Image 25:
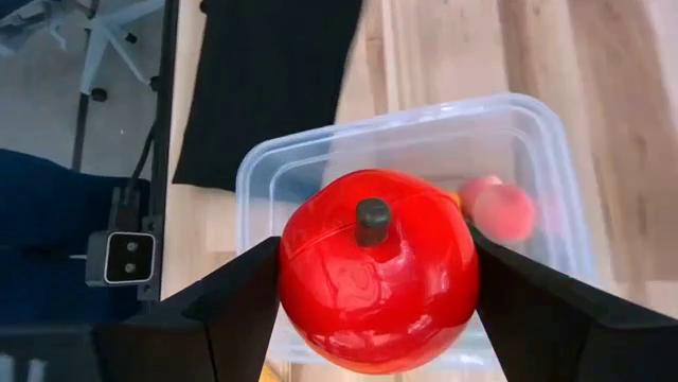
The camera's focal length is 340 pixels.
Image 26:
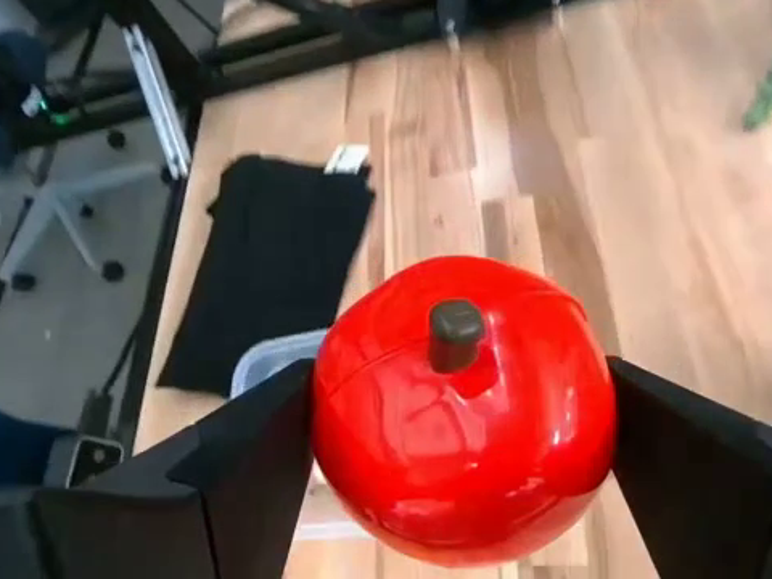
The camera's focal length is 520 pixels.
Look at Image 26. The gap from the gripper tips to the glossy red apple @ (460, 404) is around 2.9 cm.
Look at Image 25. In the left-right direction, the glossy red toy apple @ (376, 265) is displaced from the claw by 0.3 cm left.
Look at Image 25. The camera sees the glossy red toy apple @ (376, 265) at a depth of 8.0 cm.
